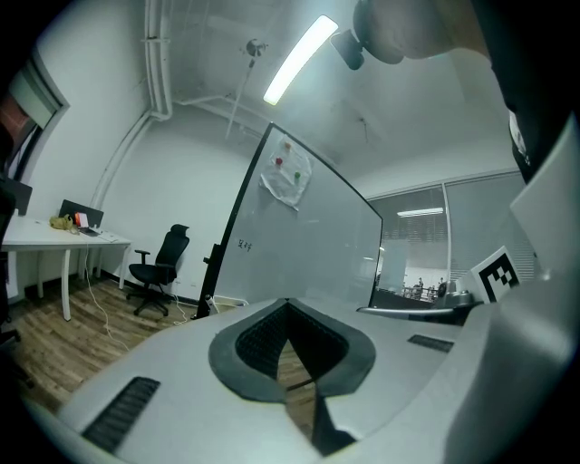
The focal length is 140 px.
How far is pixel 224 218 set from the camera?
212.3cm

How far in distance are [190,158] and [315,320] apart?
8.859 feet

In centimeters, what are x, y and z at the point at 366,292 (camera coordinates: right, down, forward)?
(61.6, 47.2, 93.8)

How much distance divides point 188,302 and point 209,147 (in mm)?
2619

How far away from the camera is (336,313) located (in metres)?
0.077

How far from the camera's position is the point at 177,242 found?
1607mm

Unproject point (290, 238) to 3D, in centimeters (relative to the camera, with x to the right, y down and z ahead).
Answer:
(0.9, 2.7, 55.1)

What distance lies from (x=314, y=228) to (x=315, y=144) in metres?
2.735

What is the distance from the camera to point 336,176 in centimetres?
73.9

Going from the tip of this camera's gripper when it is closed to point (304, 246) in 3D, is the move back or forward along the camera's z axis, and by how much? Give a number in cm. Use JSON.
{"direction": "forward", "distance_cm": 48.4}

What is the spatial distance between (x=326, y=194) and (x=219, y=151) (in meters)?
2.340

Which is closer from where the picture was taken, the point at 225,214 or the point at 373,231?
the point at 373,231

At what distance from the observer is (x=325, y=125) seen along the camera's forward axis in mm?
2112

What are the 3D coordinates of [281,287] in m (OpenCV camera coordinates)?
(-0.027, 0.222, 0.522)

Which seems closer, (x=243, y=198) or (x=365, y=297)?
(x=243, y=198)

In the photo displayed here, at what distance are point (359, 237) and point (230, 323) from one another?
0.949 m

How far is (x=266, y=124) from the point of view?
7.105 feet

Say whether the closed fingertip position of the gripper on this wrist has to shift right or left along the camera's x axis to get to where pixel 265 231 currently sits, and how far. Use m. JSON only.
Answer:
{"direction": "left", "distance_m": 0.089}

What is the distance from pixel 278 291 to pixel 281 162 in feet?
1.726

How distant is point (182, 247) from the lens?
5.240ft

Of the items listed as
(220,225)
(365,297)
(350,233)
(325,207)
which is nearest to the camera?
(325,207)

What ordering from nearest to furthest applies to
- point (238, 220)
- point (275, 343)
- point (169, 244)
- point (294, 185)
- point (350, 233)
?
point (275, 343) < point (238, 220) < point (294, 185) < point (350, 233) < point (169, 244)

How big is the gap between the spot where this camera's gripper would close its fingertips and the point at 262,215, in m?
0.407

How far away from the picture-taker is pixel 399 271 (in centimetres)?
139.1

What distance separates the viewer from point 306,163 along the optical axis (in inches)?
24.15

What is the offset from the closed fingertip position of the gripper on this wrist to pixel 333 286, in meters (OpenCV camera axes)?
(0.238, 0.247, 0.590)

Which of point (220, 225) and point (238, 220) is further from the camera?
point (220, 225)
